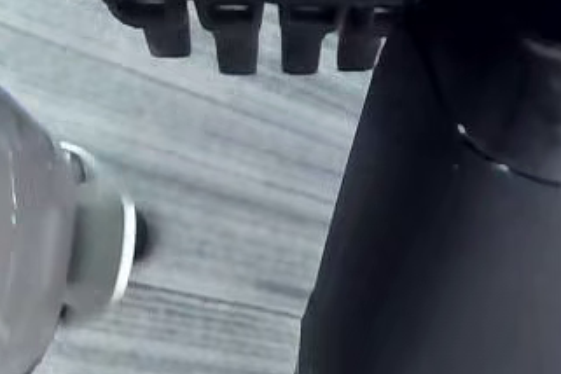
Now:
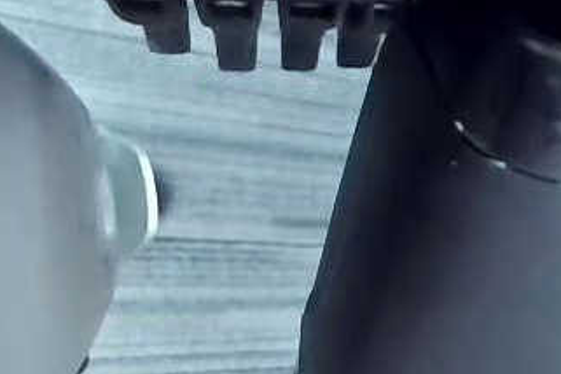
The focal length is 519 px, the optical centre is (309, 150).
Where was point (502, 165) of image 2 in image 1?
on the gripper
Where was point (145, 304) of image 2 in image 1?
[108, 354]
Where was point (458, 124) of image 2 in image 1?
on the gripper
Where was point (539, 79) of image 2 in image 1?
on the gripper
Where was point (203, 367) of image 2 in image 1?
out of view
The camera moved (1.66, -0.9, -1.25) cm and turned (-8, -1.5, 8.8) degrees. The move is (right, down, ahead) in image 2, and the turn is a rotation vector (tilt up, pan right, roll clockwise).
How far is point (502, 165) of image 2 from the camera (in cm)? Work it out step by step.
Match in image 1: it moves with the camera, so can't triangulate
Depth by eye ~ 4.1 cm
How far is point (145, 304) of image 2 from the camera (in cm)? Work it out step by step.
Match in image 1: (108, 354)
Lens distortion: small
With the camera's turn undone = (108, 354) rotated by (8, 1.5, -8.8) degrees = (159, 298)
Parallax in x = 159 - 145 = 14 px
Pixels from centre = 159 - 309 = -150 px
Depth = (focal length * move right - pixels from centre * move ahead) / parallax = (519 * 1.66 - (-150) * (-1.25)) / 14 = (861.54 - 187.5) / 14 = 674.04 / 14 = 48.1 cm
